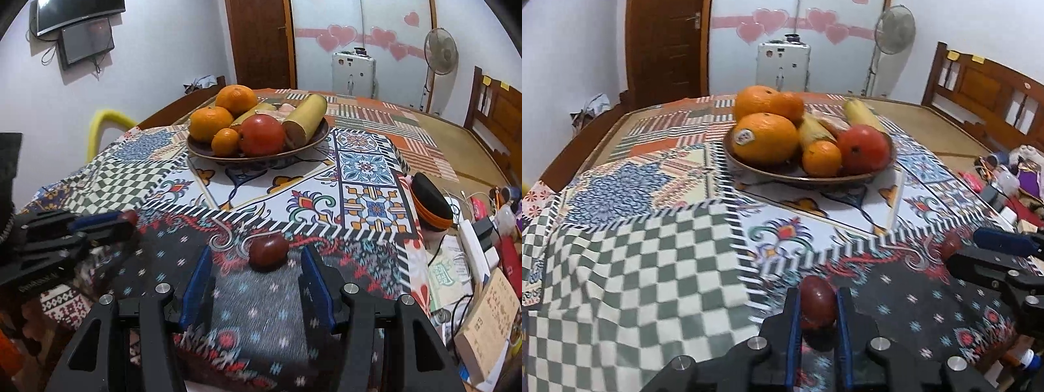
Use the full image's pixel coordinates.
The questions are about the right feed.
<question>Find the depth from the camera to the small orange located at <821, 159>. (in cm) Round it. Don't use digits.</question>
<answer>twenty centimetres</answer>
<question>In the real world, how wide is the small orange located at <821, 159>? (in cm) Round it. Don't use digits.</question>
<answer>three centimetres</answer>
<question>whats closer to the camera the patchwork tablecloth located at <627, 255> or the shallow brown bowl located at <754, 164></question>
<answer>the patchwork tablecloth</answer>
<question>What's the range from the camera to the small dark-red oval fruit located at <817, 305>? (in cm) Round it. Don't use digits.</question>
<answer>eleven centimetres</answer>
